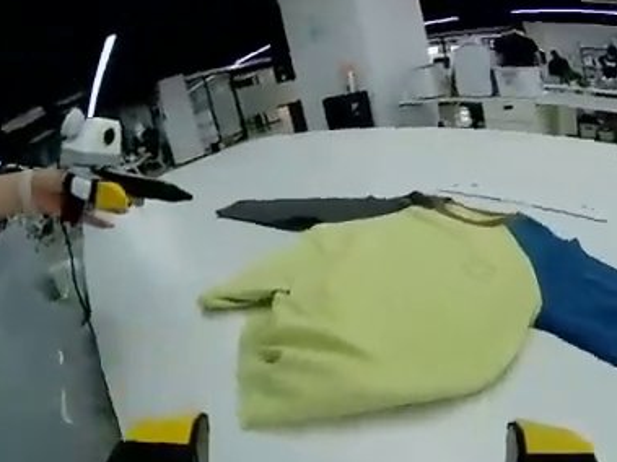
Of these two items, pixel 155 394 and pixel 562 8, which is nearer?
pixel 155 394

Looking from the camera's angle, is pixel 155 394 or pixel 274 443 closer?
pixel 274 443

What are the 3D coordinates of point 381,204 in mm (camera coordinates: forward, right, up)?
(556, 119, 45)

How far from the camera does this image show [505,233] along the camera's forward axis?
14.79 inches

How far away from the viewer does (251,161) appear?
128.0 cm

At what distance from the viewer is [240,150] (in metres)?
1.68

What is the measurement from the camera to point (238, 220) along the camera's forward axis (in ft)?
2.19

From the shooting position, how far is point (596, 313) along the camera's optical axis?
216 millimetres

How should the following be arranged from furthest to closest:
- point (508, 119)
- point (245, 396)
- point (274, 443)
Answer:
point (508, 119) → point (245, 396) → point (274, 443)

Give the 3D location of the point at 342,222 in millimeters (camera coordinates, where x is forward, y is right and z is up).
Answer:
(514, 51, 13)

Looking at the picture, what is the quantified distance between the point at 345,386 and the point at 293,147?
1205 mm

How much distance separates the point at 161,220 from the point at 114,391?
0.60 metres

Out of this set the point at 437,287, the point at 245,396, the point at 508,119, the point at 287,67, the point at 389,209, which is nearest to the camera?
the point at 245,396

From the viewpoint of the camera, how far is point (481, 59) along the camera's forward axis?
1993mm

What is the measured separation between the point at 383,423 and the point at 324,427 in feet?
0.13

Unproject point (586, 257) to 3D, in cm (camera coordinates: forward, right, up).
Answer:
(28.6, 30.2, -2.3)

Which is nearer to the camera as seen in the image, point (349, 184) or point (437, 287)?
point (437, 287)

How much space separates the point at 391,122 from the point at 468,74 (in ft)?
2.81

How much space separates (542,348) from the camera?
0.21 meters

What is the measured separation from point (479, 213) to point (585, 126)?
4.54m

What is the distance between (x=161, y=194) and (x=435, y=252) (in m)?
0.34

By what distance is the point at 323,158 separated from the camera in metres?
1.01

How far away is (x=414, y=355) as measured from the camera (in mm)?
242
